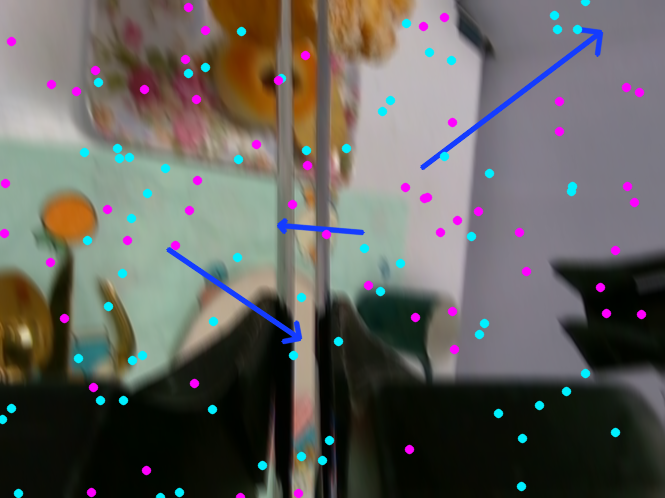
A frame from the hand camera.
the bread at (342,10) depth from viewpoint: 0.211 metres
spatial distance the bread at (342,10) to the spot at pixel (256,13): 0.055 metres
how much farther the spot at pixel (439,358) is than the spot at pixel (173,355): 0.158 metres
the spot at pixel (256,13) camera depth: 0.239 metres
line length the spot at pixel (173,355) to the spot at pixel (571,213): 0.702 metres
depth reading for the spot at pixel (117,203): 0.327 metres
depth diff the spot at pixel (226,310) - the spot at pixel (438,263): -0.352 metres
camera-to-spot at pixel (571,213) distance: 0.786 metres
